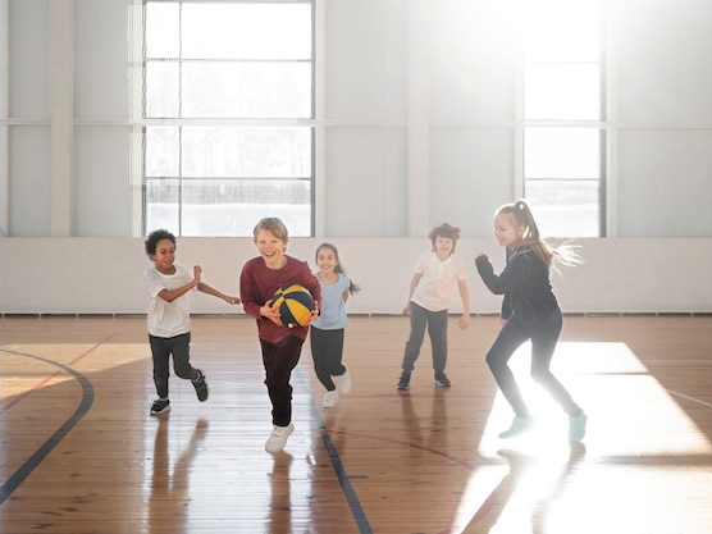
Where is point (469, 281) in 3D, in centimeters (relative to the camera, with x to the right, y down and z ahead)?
(193, 24, 1638)

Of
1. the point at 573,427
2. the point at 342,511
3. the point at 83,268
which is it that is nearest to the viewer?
the point at 342,511

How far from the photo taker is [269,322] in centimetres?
545

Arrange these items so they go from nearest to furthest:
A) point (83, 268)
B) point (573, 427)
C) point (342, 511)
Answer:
point (342, 511) < point (573, 427) < point (83, 268)

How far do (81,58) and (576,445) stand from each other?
42.7ft

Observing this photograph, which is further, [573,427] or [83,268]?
[83,268]

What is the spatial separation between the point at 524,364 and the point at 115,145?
9.20 m

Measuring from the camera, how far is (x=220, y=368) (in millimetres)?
9442

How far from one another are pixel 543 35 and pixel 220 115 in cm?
582

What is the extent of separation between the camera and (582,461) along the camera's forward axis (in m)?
5.27

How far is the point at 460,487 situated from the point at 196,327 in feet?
33.1

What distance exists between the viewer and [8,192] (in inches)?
640

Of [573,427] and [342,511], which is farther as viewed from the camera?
[573,427]

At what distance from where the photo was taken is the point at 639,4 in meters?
16.8

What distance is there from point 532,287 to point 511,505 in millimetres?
1636

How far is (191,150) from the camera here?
1645 centimetres

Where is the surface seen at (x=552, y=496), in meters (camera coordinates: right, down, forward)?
(0.92, 1.08, 4.51)

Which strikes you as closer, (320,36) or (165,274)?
(165,274)

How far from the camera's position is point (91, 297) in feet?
53.2

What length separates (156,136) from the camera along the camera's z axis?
16.5m

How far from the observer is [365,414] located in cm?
682

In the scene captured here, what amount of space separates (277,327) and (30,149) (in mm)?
12173

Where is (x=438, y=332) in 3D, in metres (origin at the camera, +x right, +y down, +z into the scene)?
(0.69, 0.54, 7.97)
